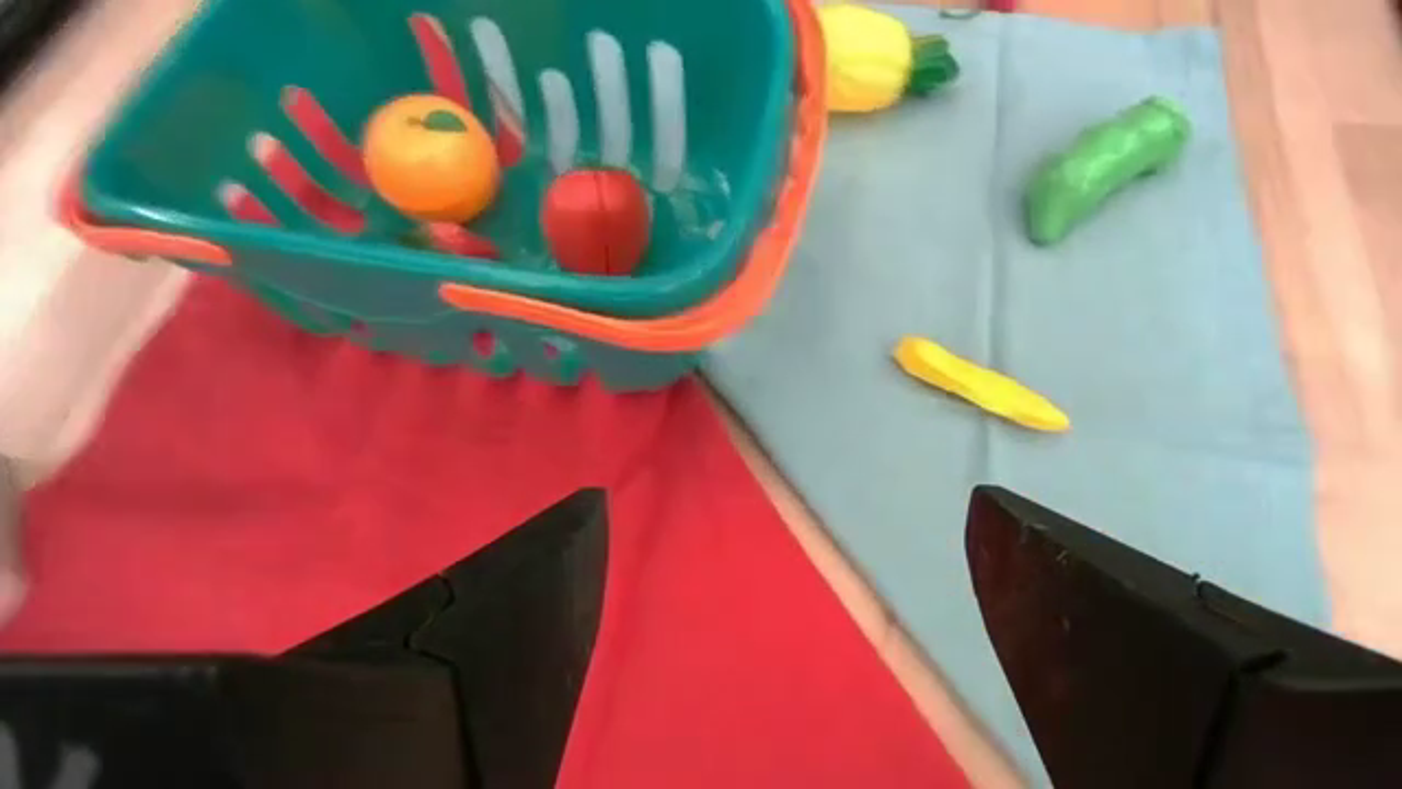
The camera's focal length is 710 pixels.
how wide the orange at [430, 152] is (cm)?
Close to 5.2 centimeters.

